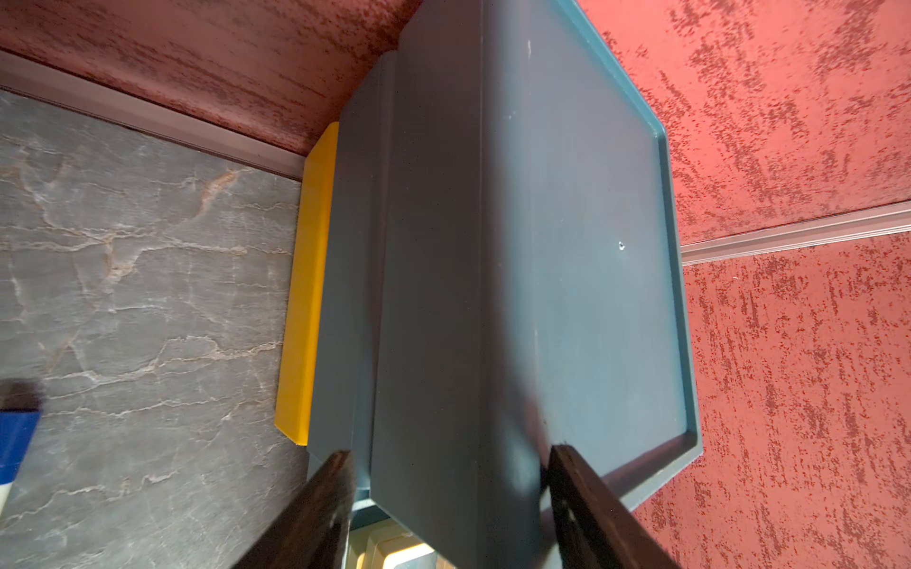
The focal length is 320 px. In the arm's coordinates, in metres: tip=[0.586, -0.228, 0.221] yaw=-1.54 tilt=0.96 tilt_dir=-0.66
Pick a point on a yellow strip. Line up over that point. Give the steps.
Yellow strip: pixel (308, 271)
Going straight down, the gripper lands at: (451, 462)
Error right in the image ≈ 0.000 m
Error up in the image ≈ 0.083 m
Image right, in the arm's axes = (cos(yaw), sin(yaw)) = (cos(-1.54), sin(-1.54)) = (0.031, -1.000)
Image up, in the arm's axes = (-sin(yaw), cos(yaw)) = (1.000, 0.031)
Move = error right × image right + error up × image up = 0.000 × (0.031, -1.000) + 0.083 × (1.000, 0.031) = (0.083, 0.003) m
Goal = tip + move = (0.586, -0.228) + (0.083, 0.003) = (0.669, -0.225) m
Length of the move = √(0.083² + 0.003²) = 0.083 m
Already lined up (within 0.02 m)? 0.083 ≥ 0.02, so no
